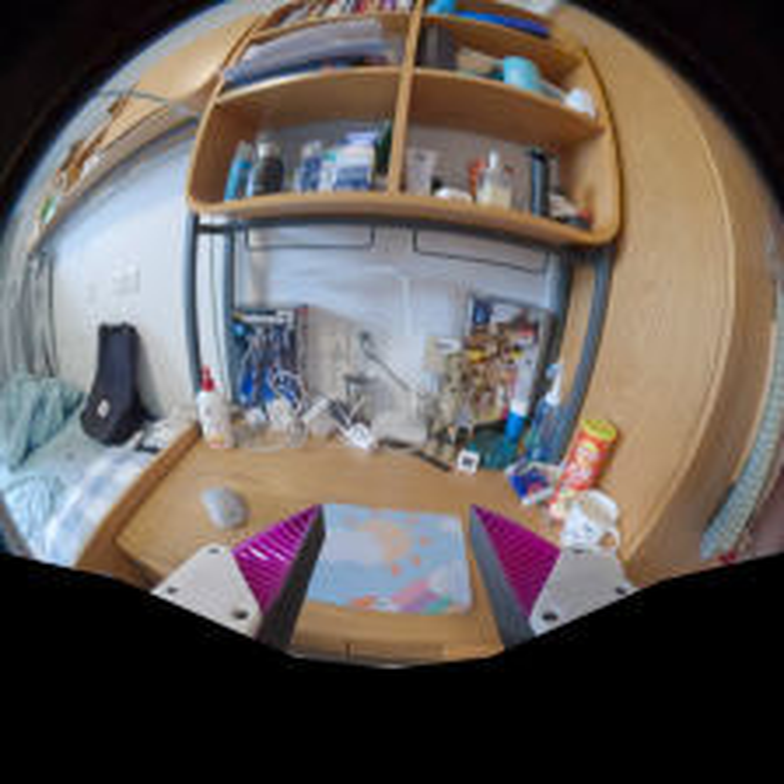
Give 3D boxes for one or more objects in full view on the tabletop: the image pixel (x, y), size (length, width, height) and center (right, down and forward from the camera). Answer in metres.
white computer mouse: [225, 505]; [0.094, 0.065, 0.037]; [-0.305, 0.211, 0.459] m

